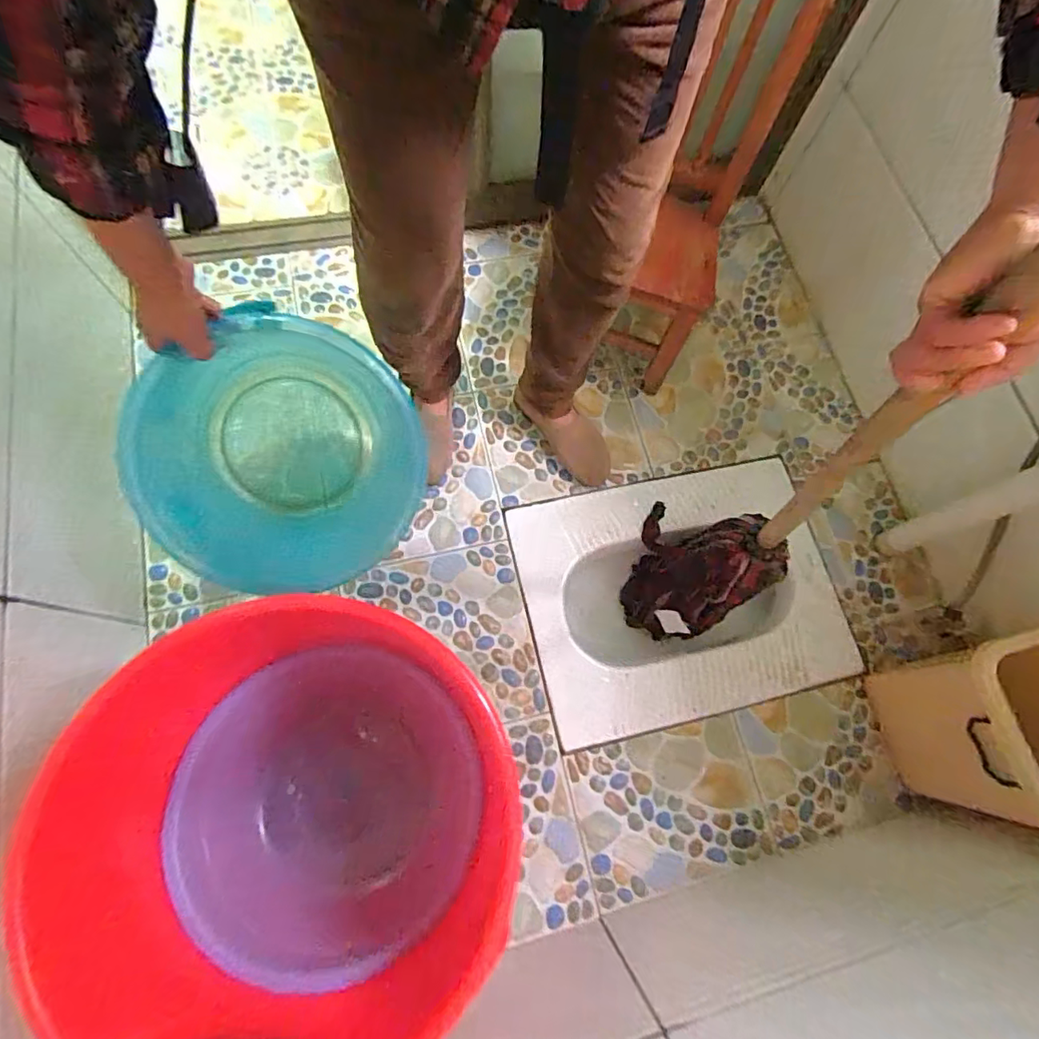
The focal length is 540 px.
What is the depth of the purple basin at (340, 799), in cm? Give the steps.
Opposite edges: (321, 645), (321, 993)
True span: about 43.0 cm
Span in pixels = 993 - 645 = 348 px
Depth = focal length * true span / span in pixels = 540 * 43.0 / 348 = 66.7 cm
